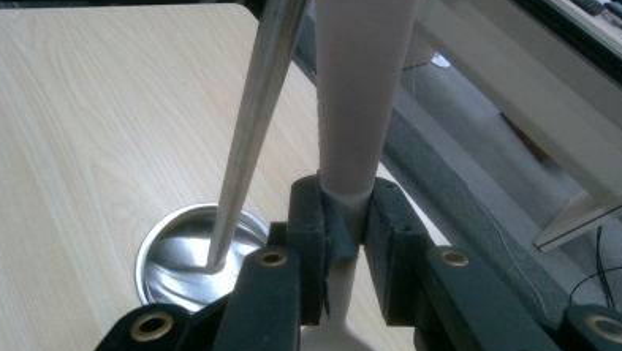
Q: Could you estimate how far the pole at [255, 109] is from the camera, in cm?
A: Somewhere near 18.0 cm.
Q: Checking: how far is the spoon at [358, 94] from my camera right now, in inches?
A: 2.7 in.
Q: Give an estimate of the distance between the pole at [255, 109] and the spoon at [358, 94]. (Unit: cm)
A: roughly 11.9 cm
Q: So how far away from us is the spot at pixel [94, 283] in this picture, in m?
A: Roughly 0.310 m.
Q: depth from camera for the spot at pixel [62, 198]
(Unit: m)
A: The depth is 0.345 m.
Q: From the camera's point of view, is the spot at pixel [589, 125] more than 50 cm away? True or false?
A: True.
